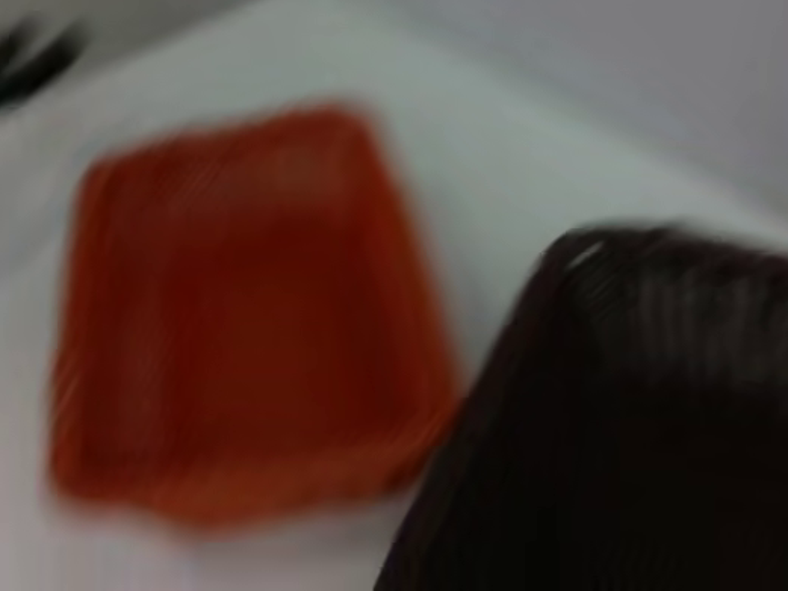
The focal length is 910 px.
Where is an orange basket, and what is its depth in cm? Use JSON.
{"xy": [238, 310], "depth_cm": 61.9}
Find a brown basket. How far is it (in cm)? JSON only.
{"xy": [669, 427], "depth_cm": 49.9}
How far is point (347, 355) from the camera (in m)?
0.57
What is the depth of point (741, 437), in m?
0.49
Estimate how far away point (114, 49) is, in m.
1.03
